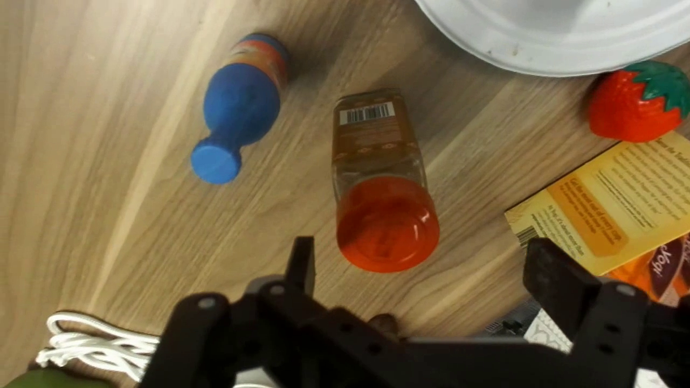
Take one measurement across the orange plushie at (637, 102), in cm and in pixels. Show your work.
Physical span ≈ 4.2 cm
Edge pixels: (637, 62), (637, 142)
Span in the image = 142 − 62 = 80 px
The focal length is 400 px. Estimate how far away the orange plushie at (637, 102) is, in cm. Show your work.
Depth = focal length × physical span / span in the image = 400 × 4.2 / 80 = 21.0 cm
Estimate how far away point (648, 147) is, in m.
0.241
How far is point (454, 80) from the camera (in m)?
0.234
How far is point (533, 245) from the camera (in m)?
0.153
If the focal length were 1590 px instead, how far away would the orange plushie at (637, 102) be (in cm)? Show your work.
Depth = focal length × physical span / span in the image = 1590 × 4.2 / 80 = 83.5 cm
